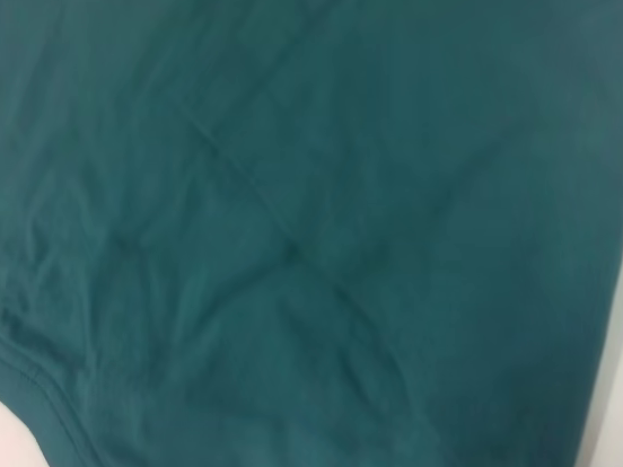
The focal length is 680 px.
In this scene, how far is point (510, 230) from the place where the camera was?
20.9 centimetres

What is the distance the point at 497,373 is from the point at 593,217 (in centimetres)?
5.4

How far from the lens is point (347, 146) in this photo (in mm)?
235

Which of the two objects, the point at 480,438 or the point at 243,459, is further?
the point at 243,459

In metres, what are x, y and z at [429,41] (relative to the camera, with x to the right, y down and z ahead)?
(0.038, -0.063, 0.225)

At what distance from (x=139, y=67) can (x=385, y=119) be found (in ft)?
0.36

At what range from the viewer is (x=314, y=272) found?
236 millimetres

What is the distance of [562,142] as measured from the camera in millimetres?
205

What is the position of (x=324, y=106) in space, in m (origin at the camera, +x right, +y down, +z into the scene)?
(0.005, -0.044, 0.240)

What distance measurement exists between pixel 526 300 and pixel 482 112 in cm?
6.0

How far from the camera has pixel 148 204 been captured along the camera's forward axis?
269 millimetres

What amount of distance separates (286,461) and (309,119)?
0.393ft

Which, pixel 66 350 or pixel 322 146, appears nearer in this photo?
pixel 322 146

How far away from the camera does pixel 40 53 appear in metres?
0.30

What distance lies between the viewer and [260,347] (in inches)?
9.57

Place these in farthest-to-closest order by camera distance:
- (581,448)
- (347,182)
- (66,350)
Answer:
(66,350), (347,182), (581,448)

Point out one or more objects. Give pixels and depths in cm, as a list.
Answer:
- shirt (328,197): 23.6 cm

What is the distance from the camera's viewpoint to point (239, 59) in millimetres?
257
